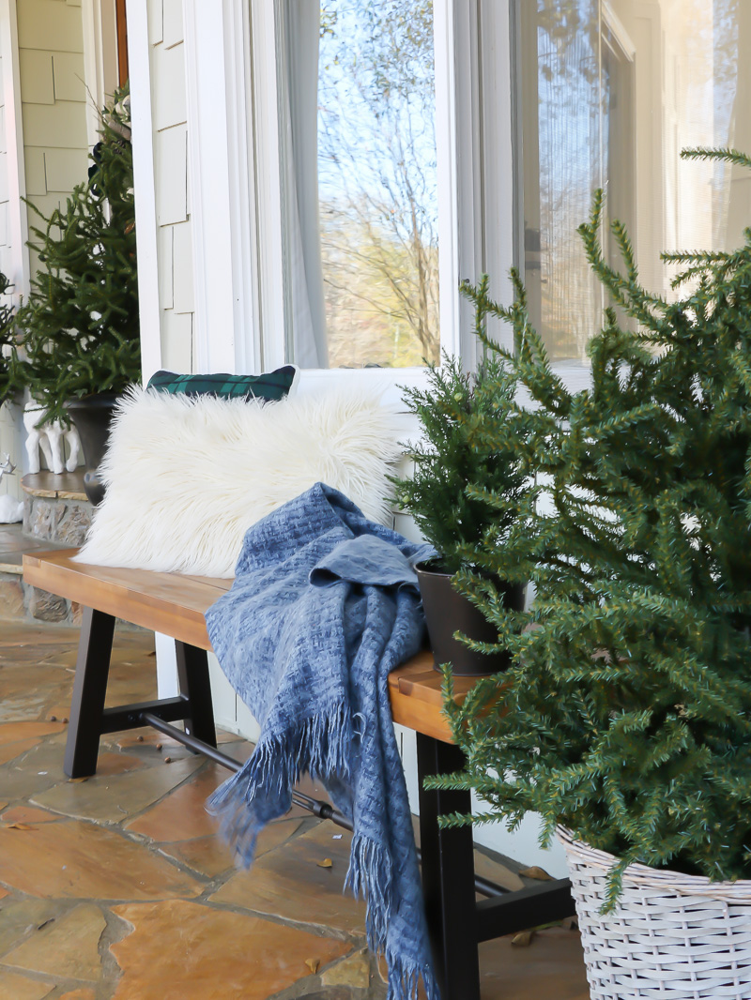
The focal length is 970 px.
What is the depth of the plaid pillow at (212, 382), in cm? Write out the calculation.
Opposite edges: (147, 388), (293, 381)
Physical span ≈ 35.4 cm
Span in the image = √((293 − 147)² + (388 − 381)²) = 146 px
Distance = focal length × physical span ÷ span in the image = 970 × 35.4 ÷ 146 = 235.2 cm
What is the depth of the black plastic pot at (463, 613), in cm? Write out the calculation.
Opposite edges: (487, 574), (486, 675)
Physical span ≈ 13.1 cm
Span in the image = √((487 − 486)² + (675 − 574)²) = 101 px
Distance = focal length × physical span ÷ span in the image = 970 × 13.1 ÷ 101 = 125.8 cm
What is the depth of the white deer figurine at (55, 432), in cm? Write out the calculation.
Opposite edges: (34, 400), (34, 473)
Physical span ≈ 36.3 cm
Span in the image = 473 − 400 = 73 px
Distance = focal length × physical span ÷ span in the image = 970 × 36.3 ÷ 73 = 482.3 cm
